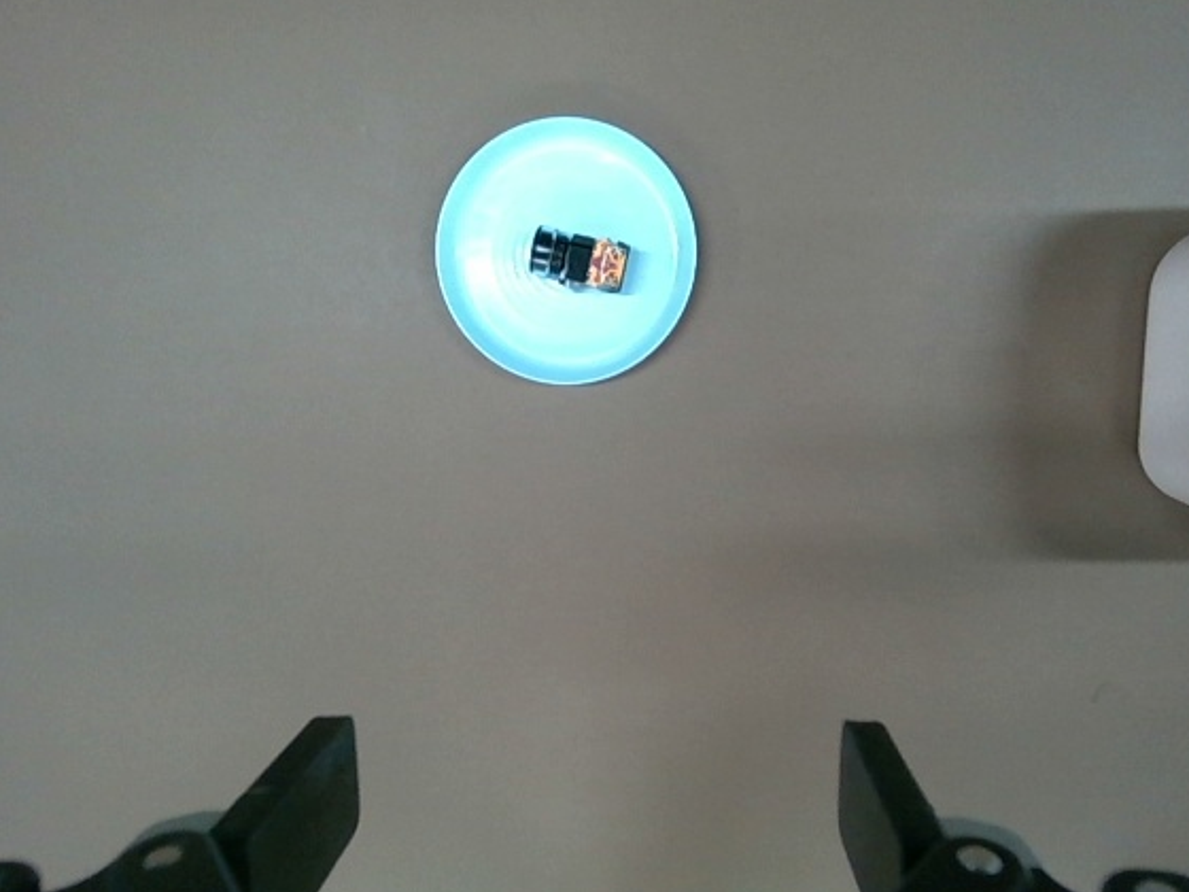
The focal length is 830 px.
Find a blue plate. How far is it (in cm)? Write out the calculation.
Pixel: (574, 175)
Edges: (565, 117), (565, 383)
Size in pixels = 383 - 117 = 266 px
Actual size ≈ 18.5 cm
Depth = focal length × actual size / size in pixels = 830 × 18.5 / 266 = 57.7 cm
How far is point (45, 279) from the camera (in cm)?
61.0
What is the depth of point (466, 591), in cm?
63.6
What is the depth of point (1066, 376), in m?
0.602
